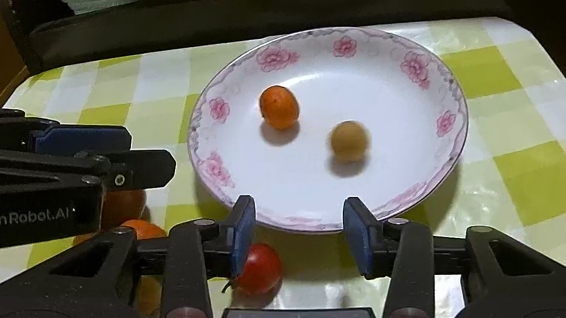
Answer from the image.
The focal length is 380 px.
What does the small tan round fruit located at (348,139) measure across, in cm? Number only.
2.5
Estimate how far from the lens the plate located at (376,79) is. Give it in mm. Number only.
285
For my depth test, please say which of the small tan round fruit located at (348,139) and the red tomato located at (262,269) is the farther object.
small tan round fruit
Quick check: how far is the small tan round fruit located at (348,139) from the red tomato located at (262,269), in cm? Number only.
9.2
